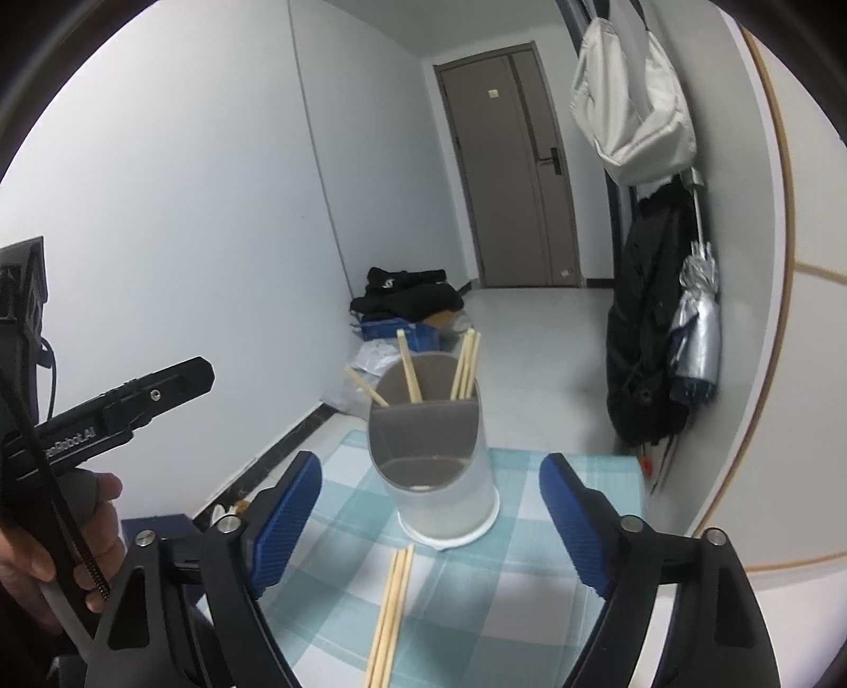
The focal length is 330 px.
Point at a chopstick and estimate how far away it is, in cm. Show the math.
Pixel: (369, 390)
Edge pixels: (345, 367), (386, 406)
Size in the image = sqrt((386 - 345)**2 + (406 - 367)**2) = 57 px
True size ~ 5.5 cm
Distance = focal length * true size / size in the image = 330 * 5.5 / 57 = 31.8 cm
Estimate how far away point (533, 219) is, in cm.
222.5
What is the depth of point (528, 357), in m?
1.51
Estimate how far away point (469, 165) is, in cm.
220.5
